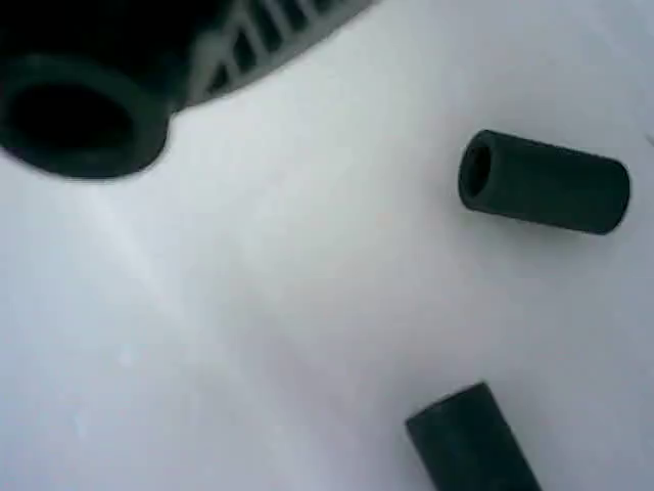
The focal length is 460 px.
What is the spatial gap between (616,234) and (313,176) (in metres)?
0.092

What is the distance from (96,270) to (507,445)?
89 mm

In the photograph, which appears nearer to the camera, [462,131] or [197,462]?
[197,462]

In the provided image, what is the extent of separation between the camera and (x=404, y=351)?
10.9 cm

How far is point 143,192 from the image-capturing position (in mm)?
98

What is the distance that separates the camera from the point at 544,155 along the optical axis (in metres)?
0.107

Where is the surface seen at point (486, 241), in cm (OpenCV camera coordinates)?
(4.3, 0.1, 12.2)

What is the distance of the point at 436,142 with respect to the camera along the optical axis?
12.2 centimetres

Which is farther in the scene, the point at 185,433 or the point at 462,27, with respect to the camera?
the point at 462,27

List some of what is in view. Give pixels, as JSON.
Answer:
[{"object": "black sleeve", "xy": [83, 114]}]

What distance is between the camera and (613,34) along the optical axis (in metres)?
0.151

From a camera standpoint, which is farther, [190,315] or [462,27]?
[462,27]

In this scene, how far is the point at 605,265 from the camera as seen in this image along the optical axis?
0.434ft

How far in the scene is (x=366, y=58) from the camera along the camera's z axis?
0.120 meters

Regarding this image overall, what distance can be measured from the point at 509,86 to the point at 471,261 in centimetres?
5.4

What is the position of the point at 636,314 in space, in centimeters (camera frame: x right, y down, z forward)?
(9.0, 2.2, 13.2)

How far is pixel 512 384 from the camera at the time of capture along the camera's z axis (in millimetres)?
116

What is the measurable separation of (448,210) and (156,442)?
3.34 inches
